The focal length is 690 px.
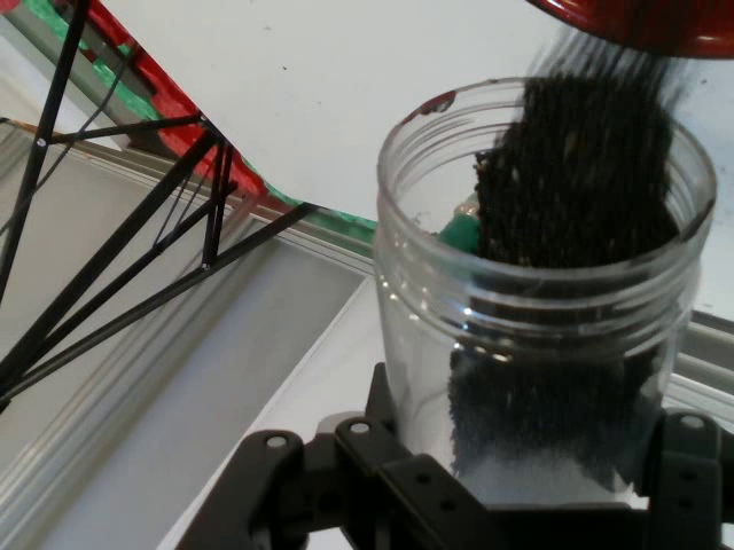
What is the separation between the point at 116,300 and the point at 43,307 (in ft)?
1.427

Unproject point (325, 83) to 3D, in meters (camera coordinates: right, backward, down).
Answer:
(-0.030, -0.504, -0.140)

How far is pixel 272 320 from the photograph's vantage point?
3.467ft

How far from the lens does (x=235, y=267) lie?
1183 millimetres

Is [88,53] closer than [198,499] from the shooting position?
No

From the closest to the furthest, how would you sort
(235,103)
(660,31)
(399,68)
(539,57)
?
(660,31), (539,57), (399,68), (235,103)

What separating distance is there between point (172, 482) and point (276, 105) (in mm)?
586

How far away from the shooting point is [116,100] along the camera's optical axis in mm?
1227

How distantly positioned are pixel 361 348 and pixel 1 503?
621mm

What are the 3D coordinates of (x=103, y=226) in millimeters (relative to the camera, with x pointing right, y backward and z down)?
(-649, -1725, -122)

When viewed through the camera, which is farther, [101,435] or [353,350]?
[101,435]

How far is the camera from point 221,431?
3.160ft

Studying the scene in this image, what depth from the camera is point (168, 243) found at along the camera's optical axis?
3.530ft

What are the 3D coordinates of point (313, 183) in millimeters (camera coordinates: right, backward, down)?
(-55, -724, -96)

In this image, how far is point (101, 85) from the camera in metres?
1.222

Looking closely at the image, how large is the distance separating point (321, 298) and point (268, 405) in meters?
0.175

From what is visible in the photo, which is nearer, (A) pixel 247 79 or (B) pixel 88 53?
(A) pixel 247 79

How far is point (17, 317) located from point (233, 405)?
3.213 ft

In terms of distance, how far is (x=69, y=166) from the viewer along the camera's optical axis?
208.9 cm

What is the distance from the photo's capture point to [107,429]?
3.538 ft

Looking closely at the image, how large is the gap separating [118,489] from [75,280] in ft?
1.083

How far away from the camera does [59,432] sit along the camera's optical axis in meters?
1.065

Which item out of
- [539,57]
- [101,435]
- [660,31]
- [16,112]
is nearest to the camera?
[660,31]
